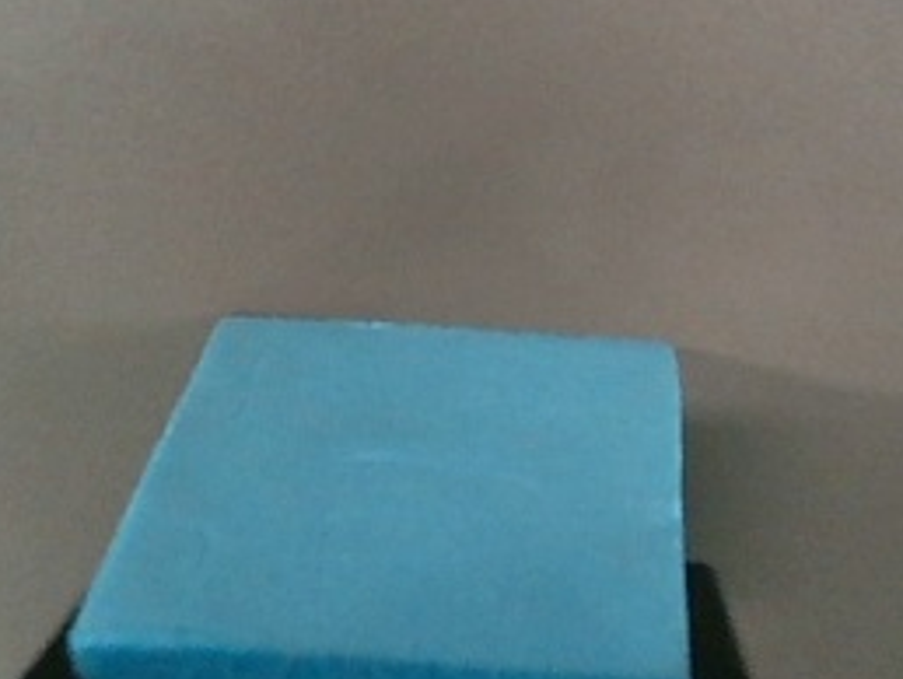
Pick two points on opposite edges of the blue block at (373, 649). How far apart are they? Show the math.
Physical size ≈ 5.5 cm
Endpoints: (75, 649), (684, 649)
Apparent size = 684 - 75 = 609 px
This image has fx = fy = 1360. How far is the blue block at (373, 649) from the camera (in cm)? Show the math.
Distance = focal length × physical size / apparent size = 1360 × 5.5 / 609 = 12.3 cm
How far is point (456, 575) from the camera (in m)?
0.13
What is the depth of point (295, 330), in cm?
16.8
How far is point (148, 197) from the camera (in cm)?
16.6
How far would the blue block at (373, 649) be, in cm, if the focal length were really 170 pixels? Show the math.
Distance = focal length × physical size / apparent size = 170 × 5.5 / 609 = 1.5 cm
